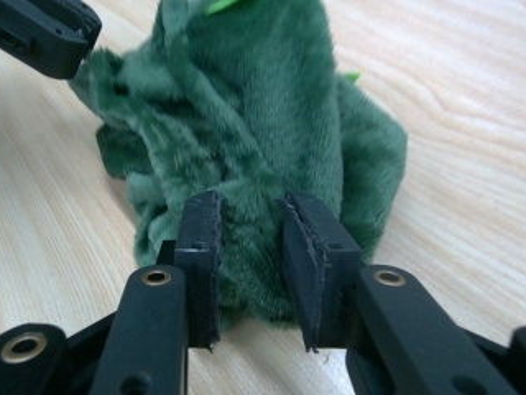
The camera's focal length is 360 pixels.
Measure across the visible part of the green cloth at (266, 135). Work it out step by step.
True size ≈ 10.4 cm
Endpoints: (139, 218), (349, 82)
Size in pixels = √((349 - 139)² + (218 - 82)²) = 250 px
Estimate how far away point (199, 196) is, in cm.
9.8
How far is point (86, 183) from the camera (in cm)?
21.0
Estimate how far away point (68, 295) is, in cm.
17.1
